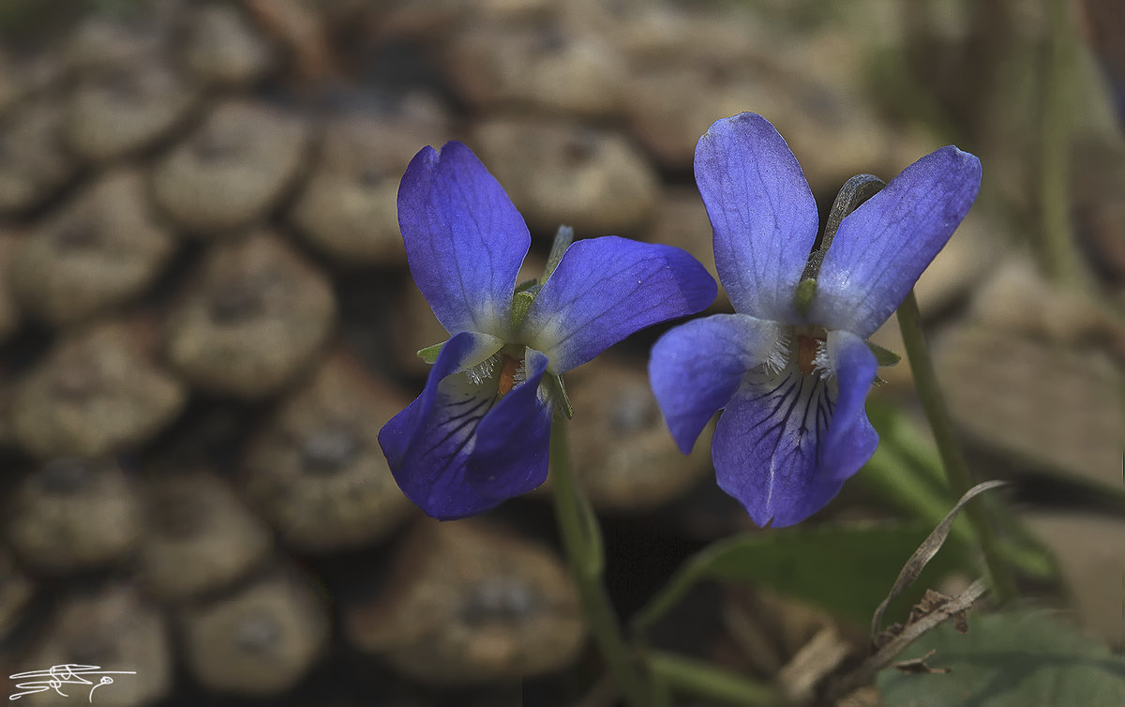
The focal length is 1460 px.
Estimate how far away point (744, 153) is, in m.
0.079
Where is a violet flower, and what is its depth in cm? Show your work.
Location: (784, 336)
Opposite edges: (741, 501), (919, 160)
Apparent span = sqrt((919 - 741)^2 + (501 - 160)^2) = 385 px
Real span ≈ 2.1 cm
Depth = focal length * real span / apparent span = 1460 * 2.1 / 385 = 8.0 cm
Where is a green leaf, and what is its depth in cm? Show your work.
Location: (805, 567)
Opposite edges: (637, 615), (954, 554)
Apparent span = sqrt((954 - 637)^2 + (615 - 554)^2) = 323 px
Real span ≈ 2.3 cm
Depth = focal length * real span / apparent span = 1460 * 2.3 / 323 = 10.4 cm
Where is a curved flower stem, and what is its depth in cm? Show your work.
Location: (950, 443)
Opposite edges: (902, 302), (1006, 601)
Apparent span = sqrt((1006 - 902)^2 + (601 - 302)^2) = 317 px
Real span ≈ 1.9 cm
Depth = focal length * real span / apparent span = 1460 * 1.9 / 317 = 8.8 cm
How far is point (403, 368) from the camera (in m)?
0.121
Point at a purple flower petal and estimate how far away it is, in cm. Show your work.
Location: (756, 214)
Opposite edges: (738, 115), (776, 320)
Apparent span = sqrt((776 - 738)^2 + (320 - 115)^2) = 208 px
Real span ≈ 1.1 cm
Depth = focal length * real span / apparent span = 1460 * 1.1 / 208 = 7.7 cm
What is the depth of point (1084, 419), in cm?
13.4
